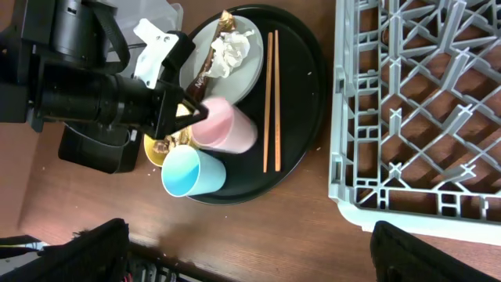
With a tolerance of 4 cm, is the gripper pointed at the wooden chopstick @ (270, 34)?
Answer: no
Is the gap between the fingertips and the cup @ (192, 164) smaller than 26 cm?
Answer: no
What's the camera's distance to the wooden chopstick @ (270, 34)? A rough figure will do.
Answer: 44 cm
